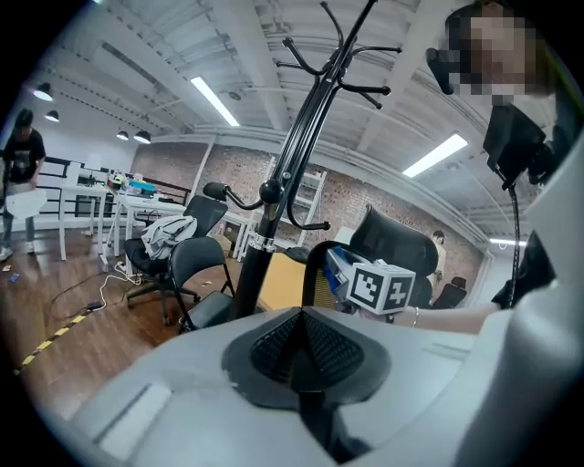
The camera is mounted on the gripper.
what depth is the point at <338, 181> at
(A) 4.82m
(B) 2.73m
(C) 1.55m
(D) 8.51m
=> B
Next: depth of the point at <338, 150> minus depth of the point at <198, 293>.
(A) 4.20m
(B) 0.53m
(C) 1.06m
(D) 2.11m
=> C
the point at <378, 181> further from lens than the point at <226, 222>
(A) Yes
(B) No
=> B
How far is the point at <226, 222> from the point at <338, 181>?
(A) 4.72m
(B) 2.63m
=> B
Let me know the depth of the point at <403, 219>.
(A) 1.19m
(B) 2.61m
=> B
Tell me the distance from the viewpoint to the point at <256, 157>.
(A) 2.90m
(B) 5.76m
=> A
